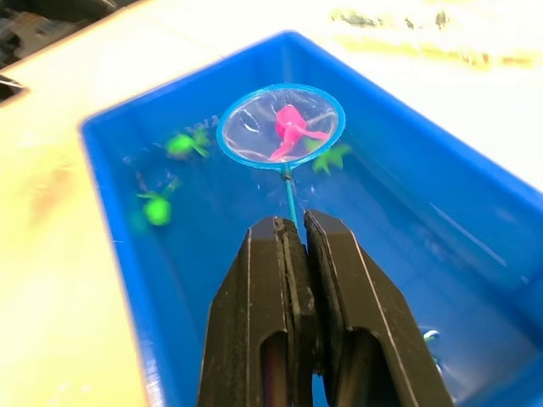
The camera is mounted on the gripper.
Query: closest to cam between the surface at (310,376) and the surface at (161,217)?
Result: the surface at (310,376)
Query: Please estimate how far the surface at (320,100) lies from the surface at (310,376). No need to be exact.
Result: ~6in
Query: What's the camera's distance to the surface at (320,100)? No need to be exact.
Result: ~8in
